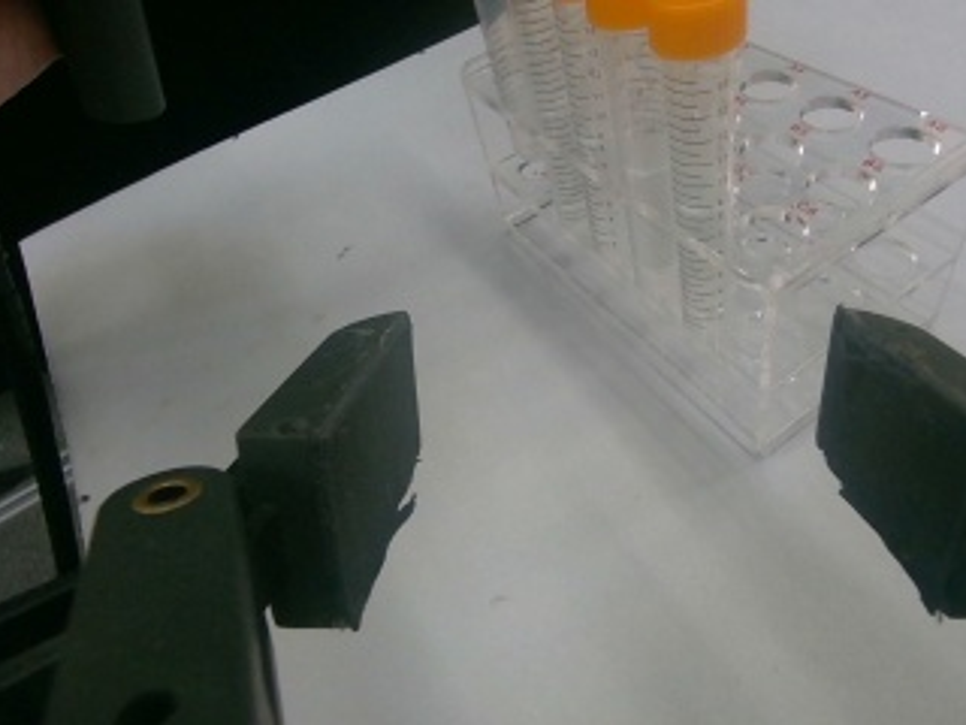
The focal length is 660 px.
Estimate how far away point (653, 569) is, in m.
0.183
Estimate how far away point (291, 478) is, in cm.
7.1
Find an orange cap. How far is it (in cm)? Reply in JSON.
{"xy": [683, 40], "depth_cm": 13.3}
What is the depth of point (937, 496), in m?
0.077
